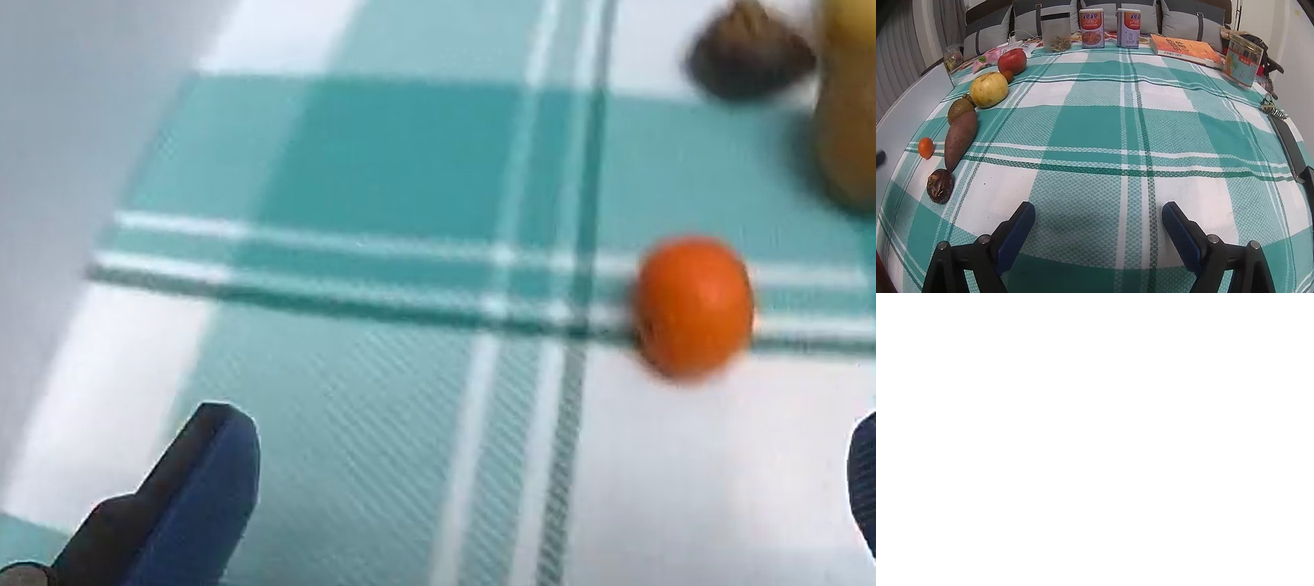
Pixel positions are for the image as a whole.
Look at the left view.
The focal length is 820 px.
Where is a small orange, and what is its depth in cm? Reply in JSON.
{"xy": [692, 306], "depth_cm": 18.1}
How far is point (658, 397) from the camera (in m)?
0.193
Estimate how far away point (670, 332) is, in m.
0.184
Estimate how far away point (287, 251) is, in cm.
22.6
